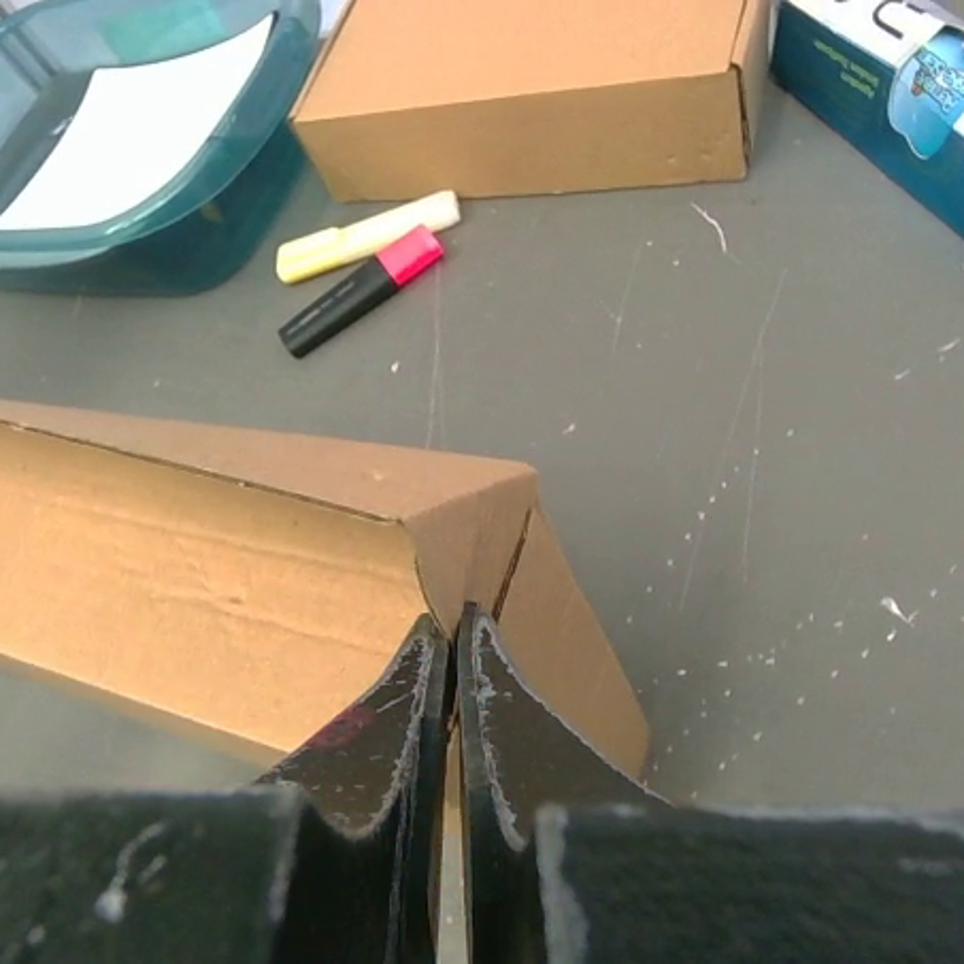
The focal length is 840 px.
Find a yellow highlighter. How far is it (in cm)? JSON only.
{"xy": [337, 245], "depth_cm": 49.7}
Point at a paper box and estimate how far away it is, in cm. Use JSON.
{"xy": [218, 579], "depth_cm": 20.0}
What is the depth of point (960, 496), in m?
0.32
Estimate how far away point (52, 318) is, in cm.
59.3
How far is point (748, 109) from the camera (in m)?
0.41
